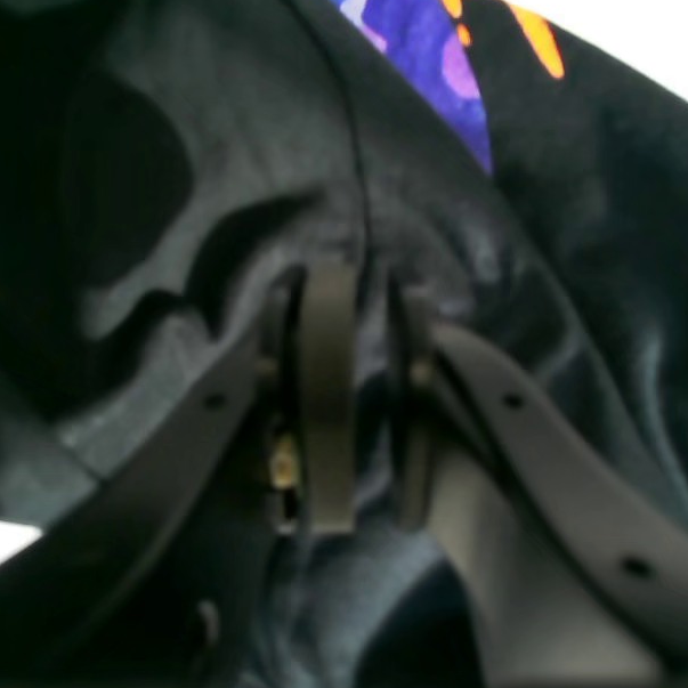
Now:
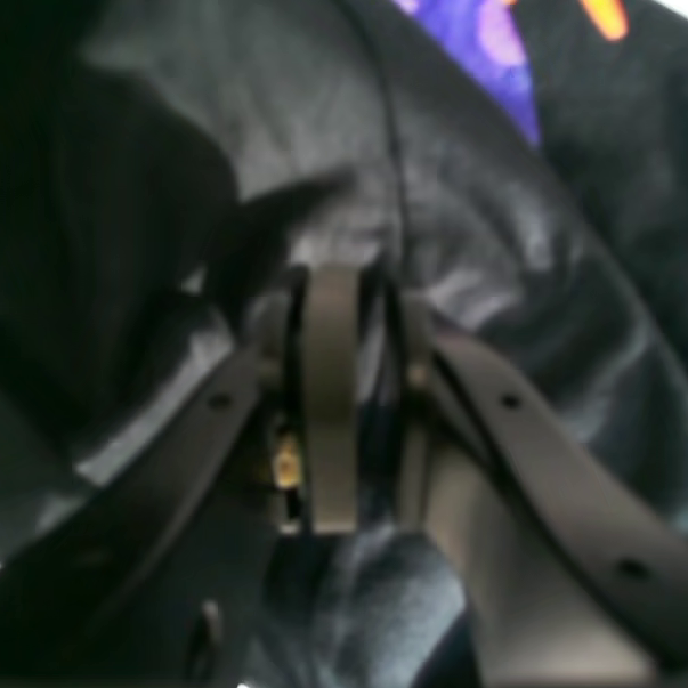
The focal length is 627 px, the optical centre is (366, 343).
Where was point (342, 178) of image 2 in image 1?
[314, 194]
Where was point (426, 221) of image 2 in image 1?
[386, 235]
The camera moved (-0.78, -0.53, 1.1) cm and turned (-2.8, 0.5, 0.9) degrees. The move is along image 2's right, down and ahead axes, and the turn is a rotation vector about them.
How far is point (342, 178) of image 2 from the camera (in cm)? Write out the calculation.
In image 1: (314, 194)
Lens distortion: small
Corrected for the turn = (314, 194) rotated by (2.8, -0.5, -0.9) degrees = (305, 162)
Shift in x = 305 − 342 = -37 px
Pixels from centre = 305 − 366 = -61 px
Depth = (focal length × move right − pixels from centre × move ahead) / shift = (627 × (-0.78) − (-61) × 1.1) / (-37) = (-489.06 − (-67.1)) / (-37) = -421.96 / (-37) = 11.4 cm
